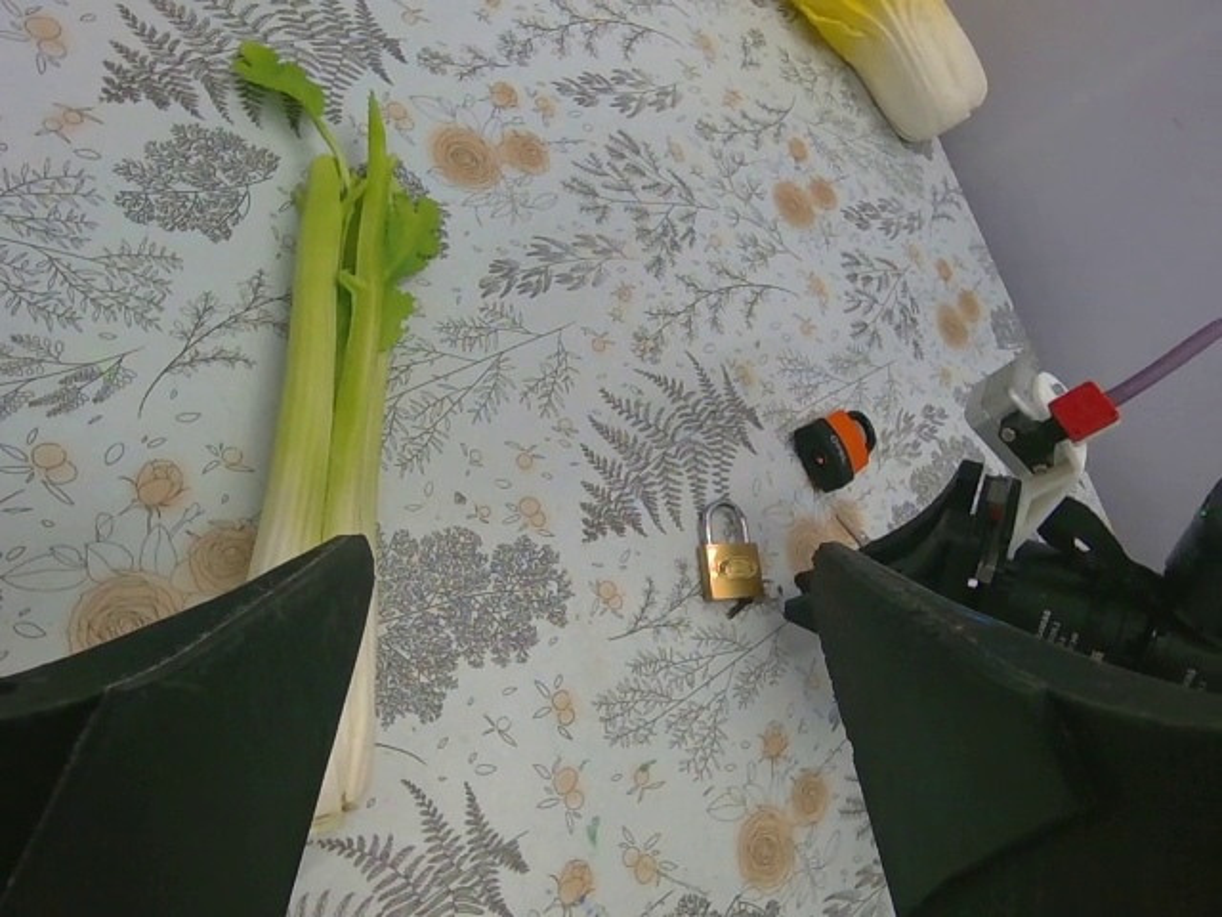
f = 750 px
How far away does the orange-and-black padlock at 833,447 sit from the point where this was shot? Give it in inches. 18.5 in
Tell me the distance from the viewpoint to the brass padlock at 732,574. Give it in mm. 418 mm
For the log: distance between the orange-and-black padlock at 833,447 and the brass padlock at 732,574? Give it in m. 0.115 m
